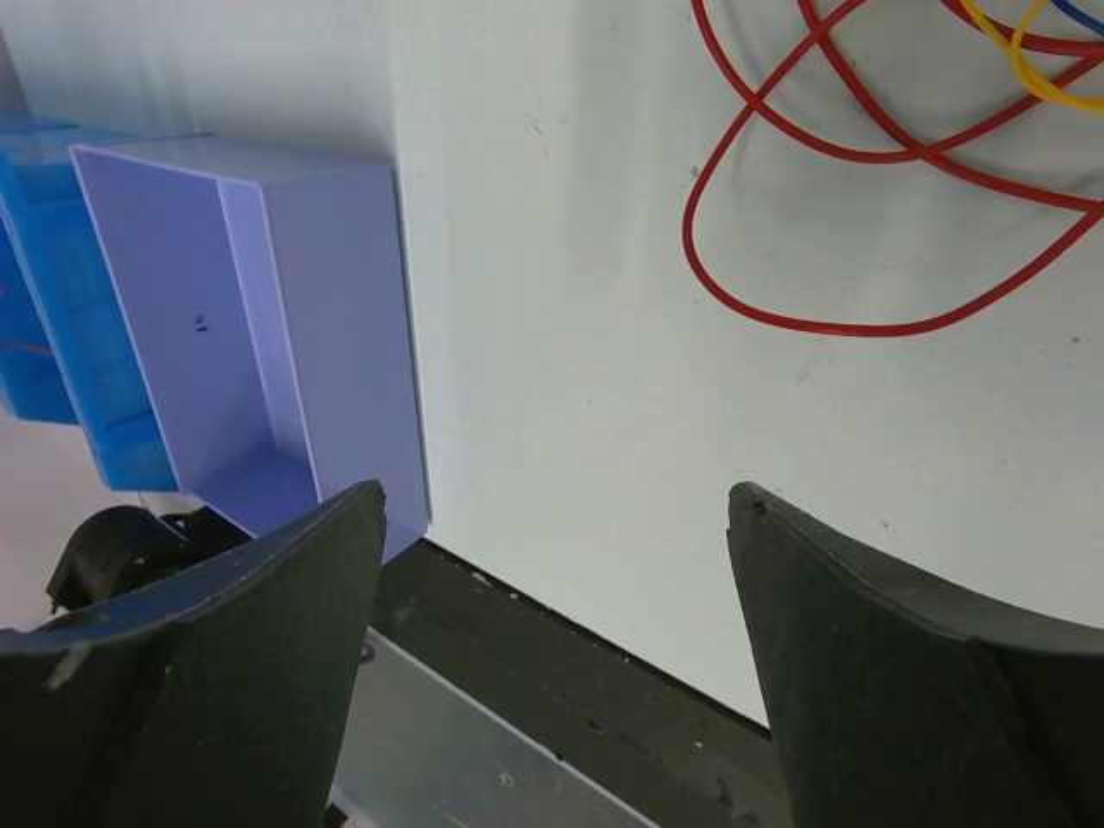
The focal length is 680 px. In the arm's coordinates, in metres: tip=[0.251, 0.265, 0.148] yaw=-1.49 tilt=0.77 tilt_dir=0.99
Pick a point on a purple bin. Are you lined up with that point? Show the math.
Purple bin: pixel (254, 257)
Where the gripper would land if it went straight down: (778, 339)
Offset right in the picture ≈ -0.329 m
Offset up in the picture ≈ -0.009 m (measured in the arm's xy plane; from this camera angle, the point appears above the landing spot)
Picture right, in the arm's axes = (cos(yaw), sin(yaw)) = (cos(-1.49), sin(-1.49)) = (0.081, -0.997)
Picture up, in the arm's axes = (-sin(yaw), cos(yaw)) = (0.997, 0.081)
Move = offset right × picture right + offset up × picture up = -0.329 × (0.081, -0.997) + (-0.009) × (0.997, 0.081) = (-0.036, 0.327) m
Target = tip + move = (0.251, 0.265) + (-0.036, 0.327) = (0.215, 0.592) m
Length of the move = √((-0.036)² + 0.327²) = 0.329 m
Lined up (within 0.02 m)? 0.329 ≥ 0.02, so no
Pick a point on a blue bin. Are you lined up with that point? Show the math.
Blue bin: pixel (47, 223)
Where the gripper would land if it went straight down: (778, 339)
Offset right in the picture ≈ -0.353 m
Offset up in the picture ≈ 0.023 m
Picture right, in the arm's axes = (cos(yaw), sin(yaw)) = (cos(-1.49), sin(-1.49)) = (0.081, -0.997)
Picture up, in the arm's axes = (-sin(yaw), cos(yaw)) = (0.997, 0.081)
Move = offset right × picture right + offset up × picture up = -0.353 × (0.081, -0.997) + 0.023 × (0.997, 0.081) = (-0.006, 0.354) m
Target = tip + move = (0.251, 0.265) + (-0.006, 0.354) = (0.245, 0.619) m
Length of the move = √((-0.006)² + 0.354²) = 0.354 m
Lined up (within 0.02 m)? 0.354 ≥ 0.02, so no
